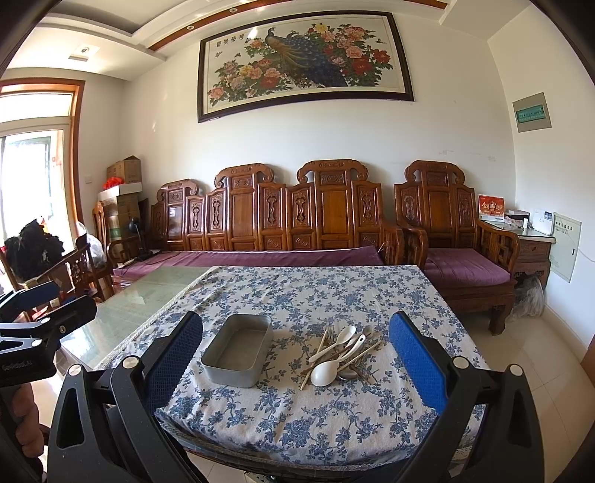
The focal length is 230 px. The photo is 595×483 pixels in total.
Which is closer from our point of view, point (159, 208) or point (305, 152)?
point (305, 152)

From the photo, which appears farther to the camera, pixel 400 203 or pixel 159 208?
pixel 159 208

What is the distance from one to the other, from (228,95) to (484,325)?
264.0 centimetres

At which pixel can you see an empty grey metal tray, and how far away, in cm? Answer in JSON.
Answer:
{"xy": [238, 349], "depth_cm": 52.8}

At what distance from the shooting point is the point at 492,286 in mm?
901

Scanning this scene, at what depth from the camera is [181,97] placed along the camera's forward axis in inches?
65.09

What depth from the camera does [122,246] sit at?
1.618m

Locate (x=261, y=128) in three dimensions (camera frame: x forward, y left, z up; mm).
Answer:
(1639, 278, 982)

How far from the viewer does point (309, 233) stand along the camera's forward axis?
1673 mm

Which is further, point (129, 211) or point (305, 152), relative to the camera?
point (129, 211)

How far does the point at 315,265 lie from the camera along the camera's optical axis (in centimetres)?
134.6

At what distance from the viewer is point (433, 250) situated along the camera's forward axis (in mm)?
1368

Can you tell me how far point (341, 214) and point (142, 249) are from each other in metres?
1.794

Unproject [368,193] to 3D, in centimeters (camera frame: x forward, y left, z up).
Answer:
(156.5, -52.3, 41.5)

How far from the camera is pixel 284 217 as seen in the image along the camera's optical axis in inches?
66.97

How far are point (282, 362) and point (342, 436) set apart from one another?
0.767ft

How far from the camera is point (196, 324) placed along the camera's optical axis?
0.106m

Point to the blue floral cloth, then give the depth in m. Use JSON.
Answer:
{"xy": [316, 294], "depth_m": 0.792}

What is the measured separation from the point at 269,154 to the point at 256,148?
12.8cm
